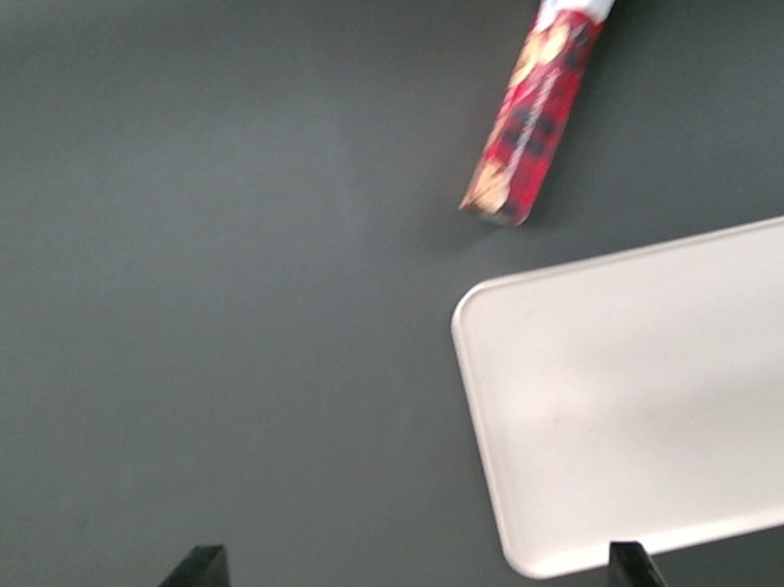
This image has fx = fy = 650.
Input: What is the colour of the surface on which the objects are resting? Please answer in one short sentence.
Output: The surface is dark grey.
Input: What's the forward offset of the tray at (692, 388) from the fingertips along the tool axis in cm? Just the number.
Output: 38.6
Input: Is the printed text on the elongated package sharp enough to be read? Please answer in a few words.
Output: No, it is too blurred.
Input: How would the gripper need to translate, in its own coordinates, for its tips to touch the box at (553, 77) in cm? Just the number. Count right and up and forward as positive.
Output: [7.5, 17.8, 30.2]
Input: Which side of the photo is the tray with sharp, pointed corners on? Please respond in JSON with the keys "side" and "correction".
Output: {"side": "right", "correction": "The tray's visible corners are rounded, not sharp and pointed."}
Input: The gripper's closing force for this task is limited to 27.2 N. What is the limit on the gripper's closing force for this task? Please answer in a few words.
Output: 27.2 N
